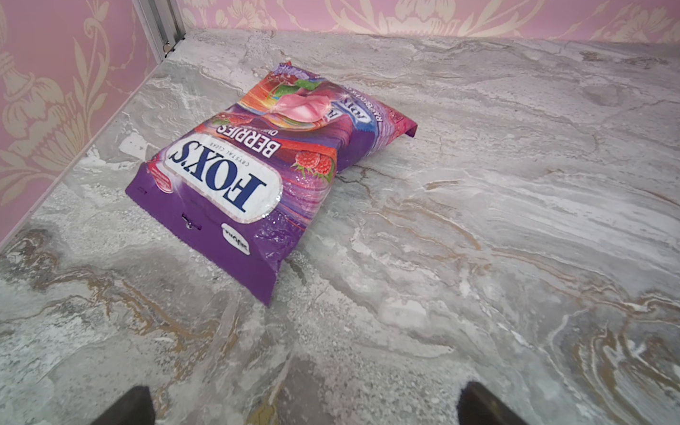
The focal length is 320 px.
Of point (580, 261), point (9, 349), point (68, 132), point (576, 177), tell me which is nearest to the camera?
point (9, 349)

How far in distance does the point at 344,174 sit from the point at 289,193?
0.223ft

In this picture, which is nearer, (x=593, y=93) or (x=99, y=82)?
(x=593, y=93)

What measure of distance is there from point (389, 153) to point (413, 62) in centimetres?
13.1

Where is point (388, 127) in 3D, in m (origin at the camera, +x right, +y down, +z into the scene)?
(0.030, -0.052, 0.215)

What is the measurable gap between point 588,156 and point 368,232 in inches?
6.72

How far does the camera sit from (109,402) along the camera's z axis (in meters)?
0.14

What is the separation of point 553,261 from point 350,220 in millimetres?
115

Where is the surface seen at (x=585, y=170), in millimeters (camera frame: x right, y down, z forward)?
(165, -26, 237)

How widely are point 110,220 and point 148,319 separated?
0.262ft

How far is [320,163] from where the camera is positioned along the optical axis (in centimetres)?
17.8

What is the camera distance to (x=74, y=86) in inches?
11.56

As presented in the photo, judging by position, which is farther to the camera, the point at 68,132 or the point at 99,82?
the point at 99,82

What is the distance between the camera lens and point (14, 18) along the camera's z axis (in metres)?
0.23

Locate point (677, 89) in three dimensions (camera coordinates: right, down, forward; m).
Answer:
(0.277, -0.096, 0.299)

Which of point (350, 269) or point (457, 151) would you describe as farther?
point (457, 151)

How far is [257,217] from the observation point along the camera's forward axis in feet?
0.54

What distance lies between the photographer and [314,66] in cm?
32.1

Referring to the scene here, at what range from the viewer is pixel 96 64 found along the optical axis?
31.7 centimetres

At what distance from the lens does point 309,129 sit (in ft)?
0.63

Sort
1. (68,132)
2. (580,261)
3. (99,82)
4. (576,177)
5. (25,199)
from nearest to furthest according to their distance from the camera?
(580,261), (576,177), (25,199), (68,132), (99,82)

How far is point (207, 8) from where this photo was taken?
1.310 ft

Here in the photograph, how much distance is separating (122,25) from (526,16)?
0.45 metres
